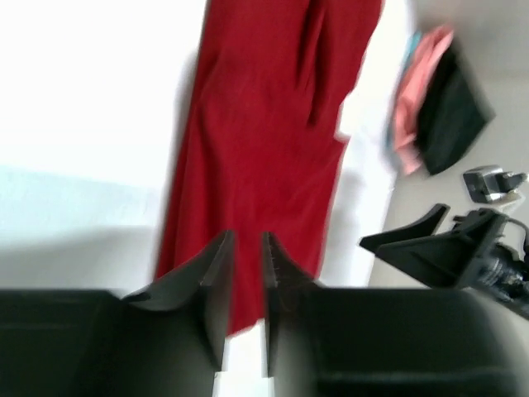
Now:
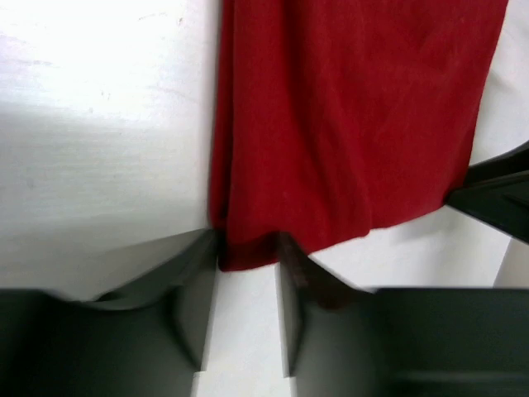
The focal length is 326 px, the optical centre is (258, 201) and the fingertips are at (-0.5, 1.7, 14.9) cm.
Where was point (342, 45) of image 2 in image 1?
[241, 210]
